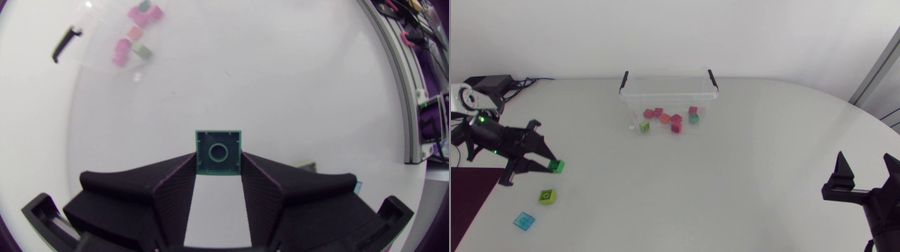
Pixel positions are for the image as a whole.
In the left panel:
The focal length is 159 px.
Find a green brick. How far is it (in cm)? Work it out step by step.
Pixel: (219, 152)
Edge pixels: (196, 153), (241, 153)
Size in pixels = 241 - 196 = 45 px
True size ≈ 3.1 cm
Depth = focal length × true size / size in pixels = 159 × 3.1 / 45 = 11.0 cm
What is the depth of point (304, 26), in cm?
21.0
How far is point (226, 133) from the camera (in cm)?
10.8
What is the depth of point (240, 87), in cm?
22.3
